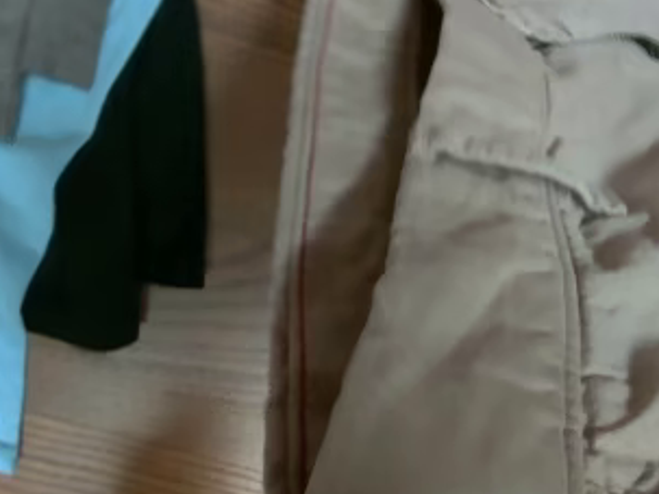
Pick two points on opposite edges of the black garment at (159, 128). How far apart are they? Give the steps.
Real size: about 15.8 cm
Edges: (97, 348), (195, 5)
Size in the image = sqrt((195 - 97)^2 + (348 - 5)^2) = 357 px
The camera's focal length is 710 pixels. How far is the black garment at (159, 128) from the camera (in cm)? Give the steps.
Depth = focal length * real size / size in the image = 710 * 15.8 / 357 = 31.4 cm
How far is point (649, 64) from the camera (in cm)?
28.0
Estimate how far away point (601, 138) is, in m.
0.281
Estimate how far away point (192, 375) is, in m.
0.357
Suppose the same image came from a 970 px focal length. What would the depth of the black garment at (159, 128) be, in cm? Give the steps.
Depth = focal length * real size / size in the image = 970 * 15.8 / 357 = 42.9 cm
